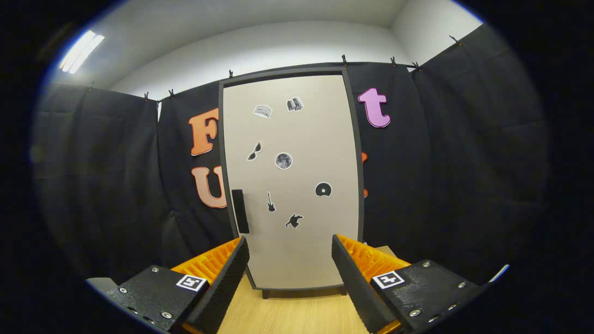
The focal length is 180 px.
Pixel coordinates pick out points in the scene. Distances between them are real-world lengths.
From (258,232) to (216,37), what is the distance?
1.863 meters

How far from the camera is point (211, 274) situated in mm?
80

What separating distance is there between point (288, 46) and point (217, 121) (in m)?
0.903

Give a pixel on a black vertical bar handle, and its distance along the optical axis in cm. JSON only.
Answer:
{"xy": [240, 211], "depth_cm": 44.5}

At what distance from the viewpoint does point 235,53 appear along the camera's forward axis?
1112mm

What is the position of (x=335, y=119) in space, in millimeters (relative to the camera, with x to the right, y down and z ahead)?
(104, -143, 448)

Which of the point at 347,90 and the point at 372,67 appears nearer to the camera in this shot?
the point at 347,90

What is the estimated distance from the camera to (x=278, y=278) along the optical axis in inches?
18.92

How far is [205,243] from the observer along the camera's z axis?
0.987 metres

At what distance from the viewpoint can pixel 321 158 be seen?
454mm

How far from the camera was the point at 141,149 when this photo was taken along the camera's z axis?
34.50 inches

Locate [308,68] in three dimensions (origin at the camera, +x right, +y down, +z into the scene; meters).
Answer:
(0.036, -0.322, 0.440)

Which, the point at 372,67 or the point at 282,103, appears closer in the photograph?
the point at 282,103

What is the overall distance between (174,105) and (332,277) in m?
1.525

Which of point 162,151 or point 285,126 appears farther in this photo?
point 162,151

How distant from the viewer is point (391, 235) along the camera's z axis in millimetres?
942

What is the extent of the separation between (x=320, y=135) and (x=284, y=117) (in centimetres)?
10.6

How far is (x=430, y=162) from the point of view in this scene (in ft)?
3.018
